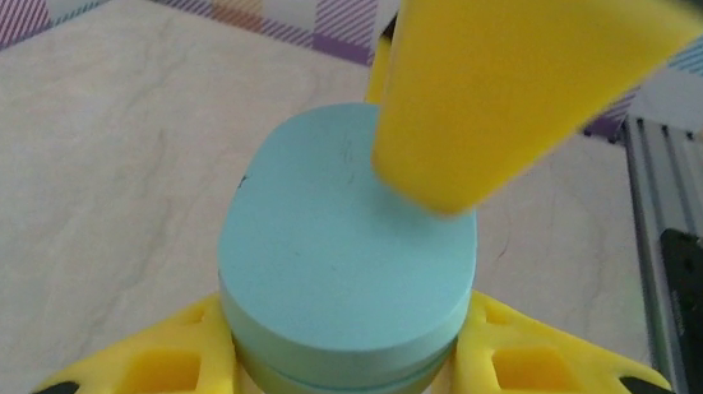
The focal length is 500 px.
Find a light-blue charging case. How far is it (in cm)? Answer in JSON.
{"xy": [345, 282], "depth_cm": 6.7}
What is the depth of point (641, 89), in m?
0.623
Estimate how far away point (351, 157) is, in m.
0.089
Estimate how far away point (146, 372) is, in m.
0.067
